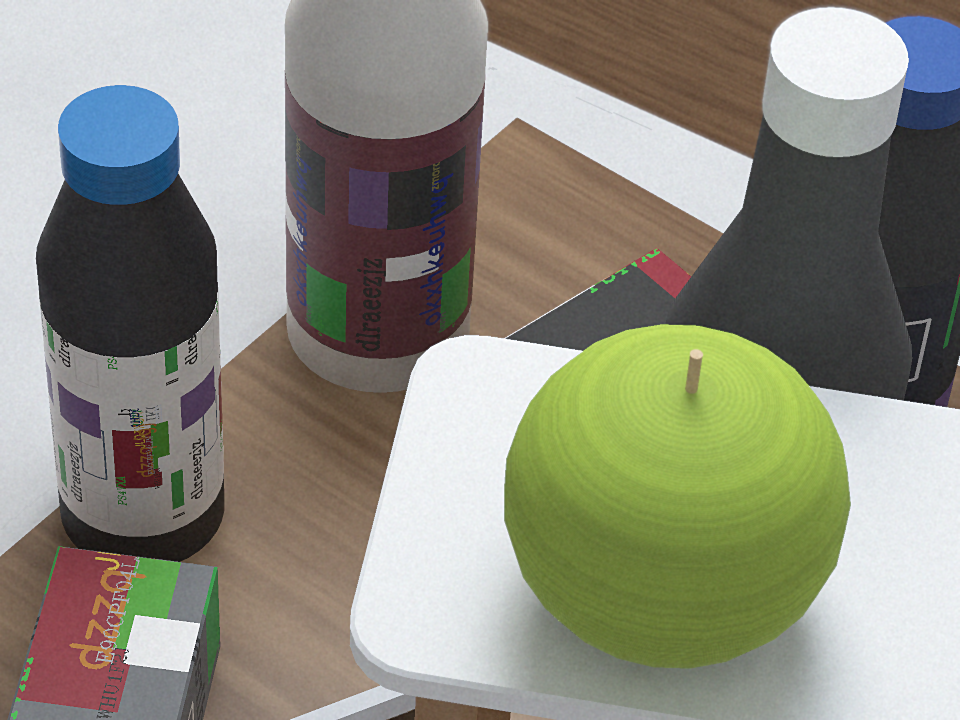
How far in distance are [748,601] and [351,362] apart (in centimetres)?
31.0

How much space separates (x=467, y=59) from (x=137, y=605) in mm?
171

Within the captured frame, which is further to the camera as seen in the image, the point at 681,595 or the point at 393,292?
the point at 393,292

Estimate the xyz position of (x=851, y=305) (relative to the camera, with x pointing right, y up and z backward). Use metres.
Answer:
(0.085, 0.013, -0.676)

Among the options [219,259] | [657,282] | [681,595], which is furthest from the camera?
[219,259]

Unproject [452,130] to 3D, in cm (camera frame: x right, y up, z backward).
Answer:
(-0.8, 6.3, -80.9)

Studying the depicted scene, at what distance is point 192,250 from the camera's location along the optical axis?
2.479 feet

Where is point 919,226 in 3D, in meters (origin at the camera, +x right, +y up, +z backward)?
(0.117, 0.035, -0.781)

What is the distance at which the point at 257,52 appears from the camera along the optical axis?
979mm

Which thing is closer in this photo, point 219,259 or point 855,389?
point 855,389

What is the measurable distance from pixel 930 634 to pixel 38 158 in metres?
0.414

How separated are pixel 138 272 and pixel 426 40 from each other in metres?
0.104

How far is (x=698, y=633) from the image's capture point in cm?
58.0

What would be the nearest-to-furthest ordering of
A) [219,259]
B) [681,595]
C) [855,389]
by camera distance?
[681,595] → [855,389] → [219,259]

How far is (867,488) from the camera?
2.131 feet

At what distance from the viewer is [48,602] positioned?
773 mm

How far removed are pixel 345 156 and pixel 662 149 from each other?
0.176 meters

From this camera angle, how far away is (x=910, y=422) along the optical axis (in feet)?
2.176

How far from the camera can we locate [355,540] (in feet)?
2.753

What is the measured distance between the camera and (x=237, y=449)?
86.0cm

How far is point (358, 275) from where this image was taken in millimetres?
842

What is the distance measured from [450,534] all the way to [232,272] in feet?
0.952
